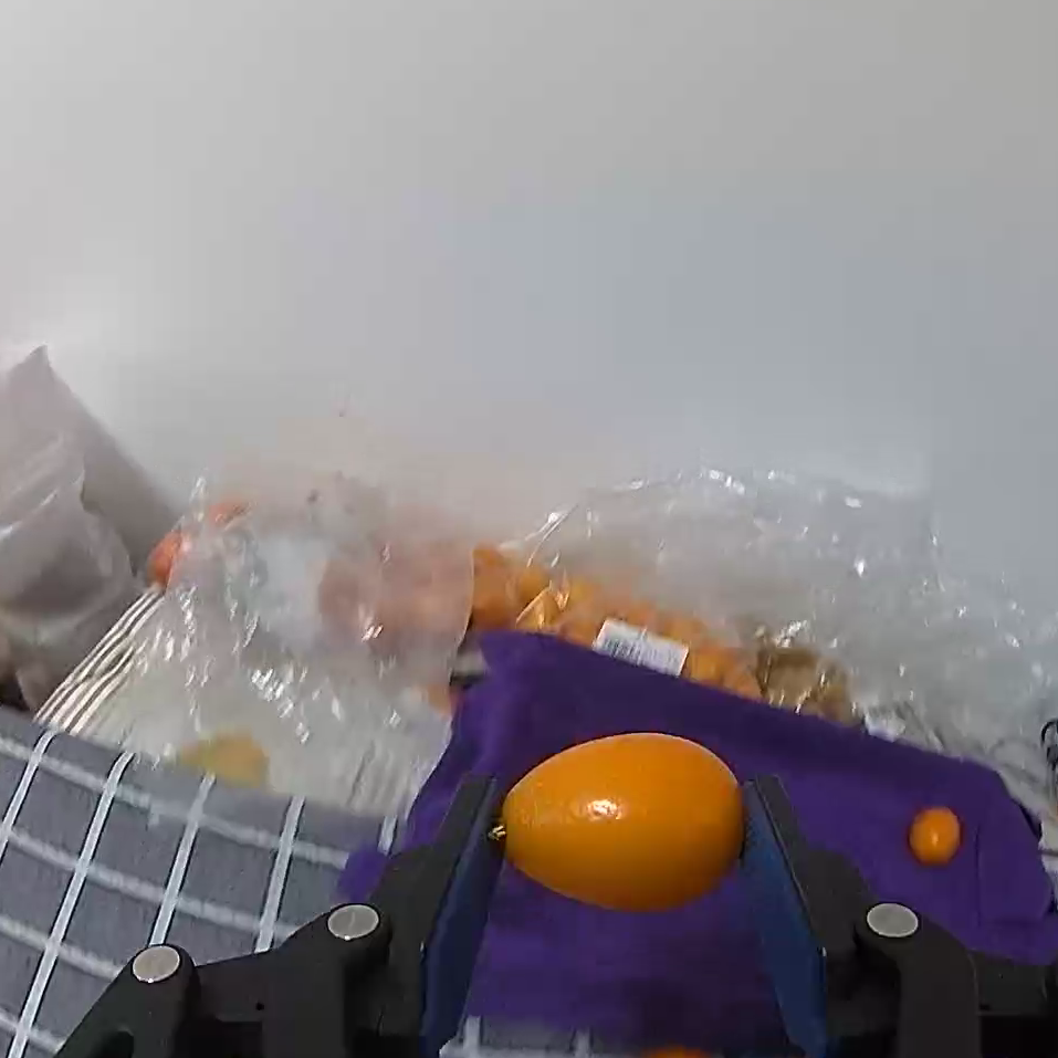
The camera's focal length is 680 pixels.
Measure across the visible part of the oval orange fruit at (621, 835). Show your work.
True size ≈ 2.9 cm
Opposite edges: (621, 735), (621, 909)
Size in pixels = 909 - 735 = 174 px
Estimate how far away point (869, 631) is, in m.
0.477
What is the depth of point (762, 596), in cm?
47.9
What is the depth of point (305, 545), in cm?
34.1
